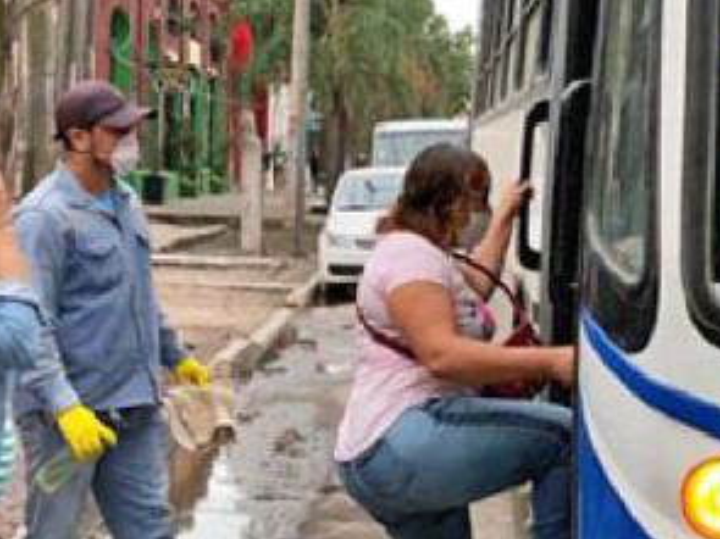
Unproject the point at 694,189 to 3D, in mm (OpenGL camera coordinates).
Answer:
(646, 156, -3360)

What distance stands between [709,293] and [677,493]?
39 cm

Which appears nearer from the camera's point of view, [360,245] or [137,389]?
[137,389]

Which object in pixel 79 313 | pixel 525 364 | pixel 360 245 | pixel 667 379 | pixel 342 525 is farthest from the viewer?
pixel 360 245

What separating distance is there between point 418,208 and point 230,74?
138 ft

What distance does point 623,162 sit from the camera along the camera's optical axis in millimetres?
3735

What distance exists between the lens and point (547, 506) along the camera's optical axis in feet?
18.0

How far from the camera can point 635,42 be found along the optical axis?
369 centimetres

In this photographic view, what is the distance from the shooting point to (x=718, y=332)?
328 cm

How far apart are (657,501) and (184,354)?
2631 mm

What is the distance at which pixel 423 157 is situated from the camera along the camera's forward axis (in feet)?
15.5

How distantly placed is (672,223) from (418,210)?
1291mm

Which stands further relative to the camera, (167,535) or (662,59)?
(167,535)

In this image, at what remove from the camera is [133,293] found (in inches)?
208

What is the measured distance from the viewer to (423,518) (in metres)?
4.47

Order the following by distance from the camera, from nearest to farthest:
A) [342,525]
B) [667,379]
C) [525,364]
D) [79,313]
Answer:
1. [667,379]
2. [525,364]
3. [79,313]
4. [342,525]

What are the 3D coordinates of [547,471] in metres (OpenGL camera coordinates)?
(0.49, -0.53, -4.52)

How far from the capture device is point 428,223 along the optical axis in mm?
4579

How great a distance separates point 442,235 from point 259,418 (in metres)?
6.69

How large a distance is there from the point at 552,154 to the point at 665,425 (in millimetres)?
1500

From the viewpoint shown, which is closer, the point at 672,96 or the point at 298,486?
the point at 672,96

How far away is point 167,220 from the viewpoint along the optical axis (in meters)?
31.9

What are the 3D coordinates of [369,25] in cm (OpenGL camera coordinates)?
(23, 577, -4129)
